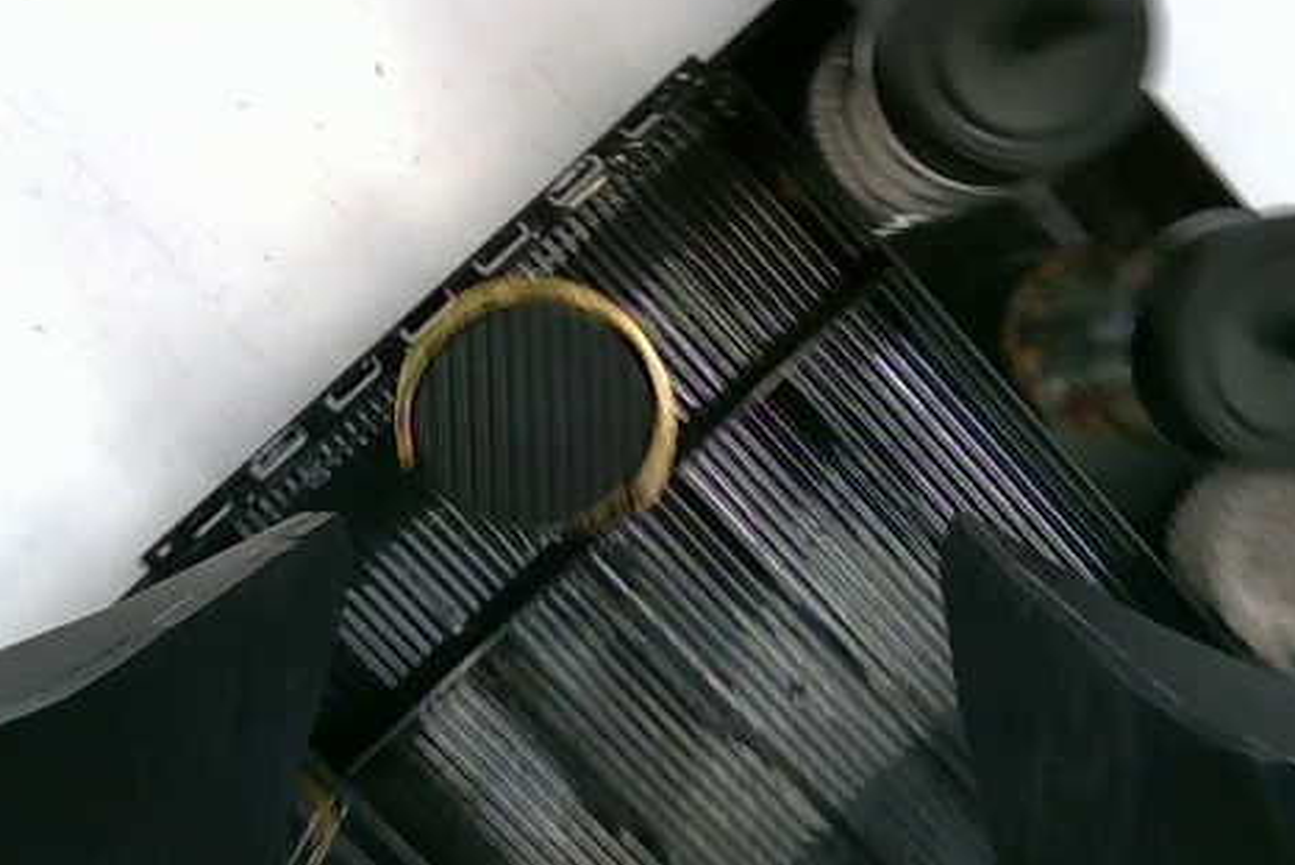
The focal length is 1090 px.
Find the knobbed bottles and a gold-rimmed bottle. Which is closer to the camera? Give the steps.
Knobbed bottles: at (1021, 12), depth ~ 23.4 cm
Gold-rimmed bottle: at (534, 404), depth ~ 17.2 cm
Comparison: 17.2 < 23.4
Answer: gold-rimmed bottle
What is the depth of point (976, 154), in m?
0.243
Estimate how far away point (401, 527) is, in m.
0.339
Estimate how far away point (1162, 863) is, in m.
0.080
